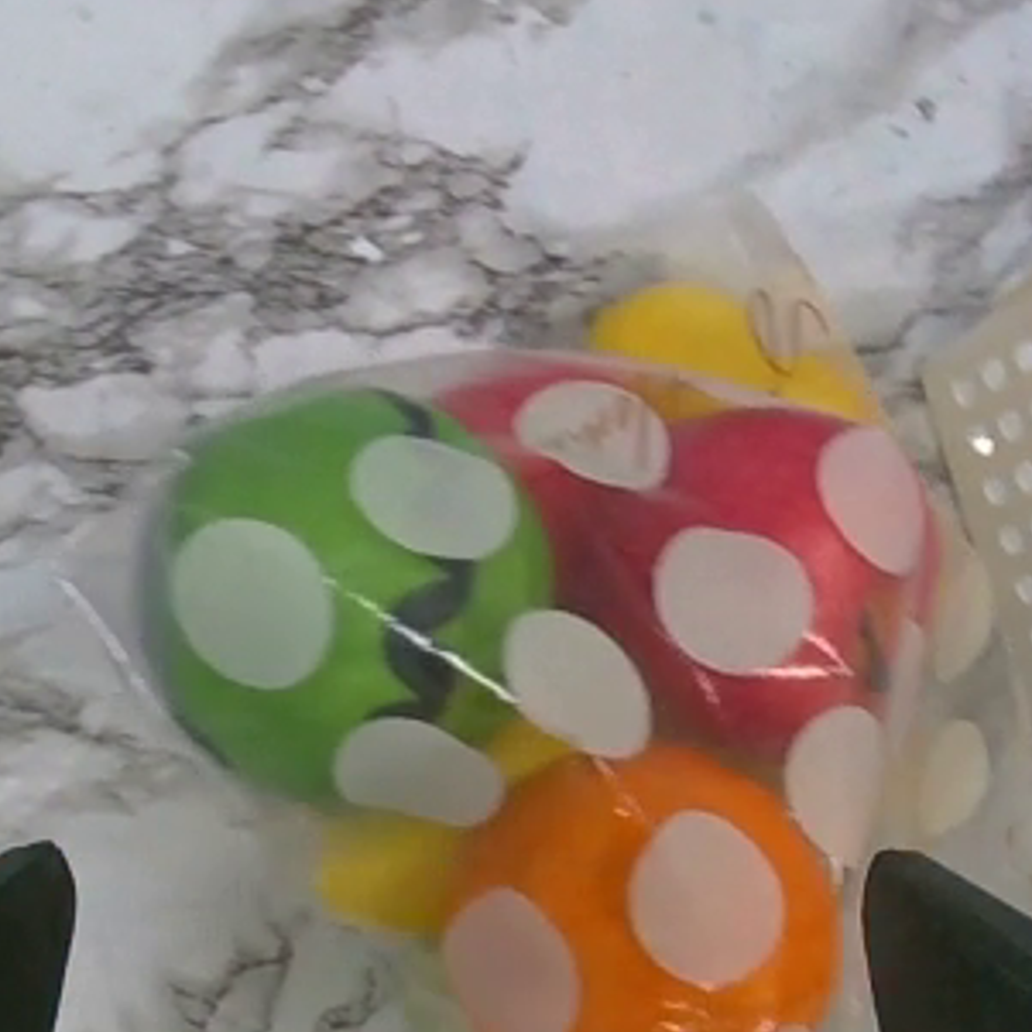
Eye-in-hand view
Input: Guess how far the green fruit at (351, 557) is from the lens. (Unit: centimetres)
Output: Roughly 22.2 cm from the viewpoint.
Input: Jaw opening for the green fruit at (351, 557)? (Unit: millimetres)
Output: Somewhere near 62 mm.
